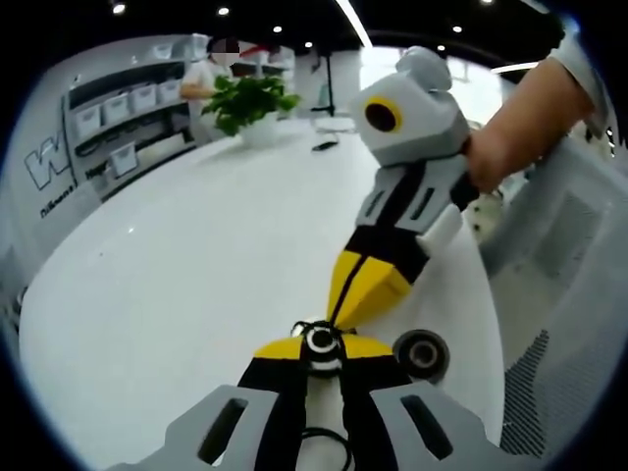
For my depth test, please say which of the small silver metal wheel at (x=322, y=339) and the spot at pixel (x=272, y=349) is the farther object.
The small silver metal wheel at (x=322, y=339).
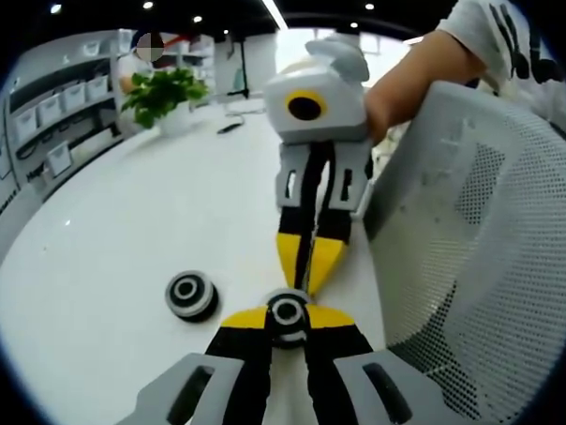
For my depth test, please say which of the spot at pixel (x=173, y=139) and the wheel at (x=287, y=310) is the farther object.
The spot at pixel (x=173, y=139).
